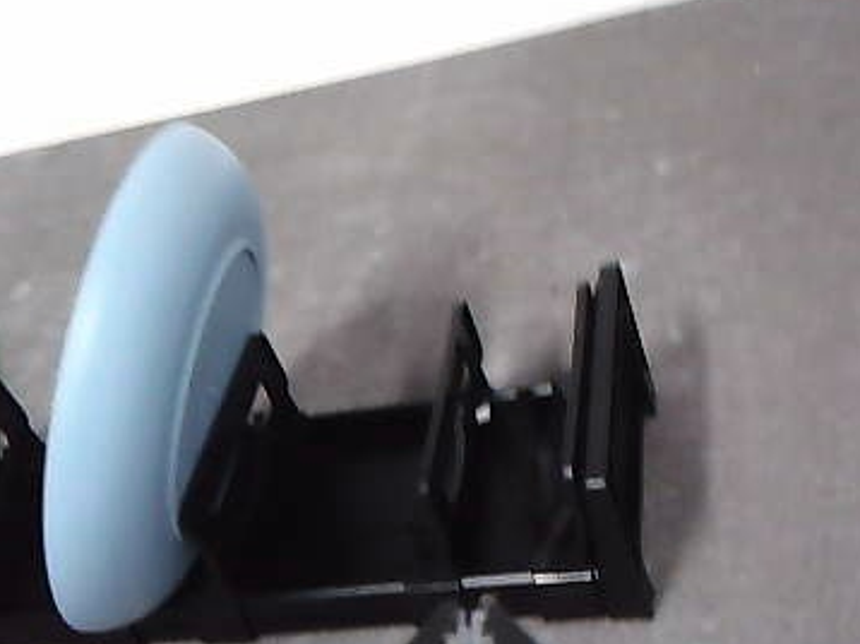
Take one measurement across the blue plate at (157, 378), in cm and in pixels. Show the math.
Physical size ≈ 18.3 cm
Edge pixels: (75, 627), (221, 141)
Size in pixels = √((221 − 75)² + (627 − 141)²) = 507 px
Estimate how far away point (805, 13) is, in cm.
67.1
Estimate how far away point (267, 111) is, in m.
0.800
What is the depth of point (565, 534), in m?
0.408
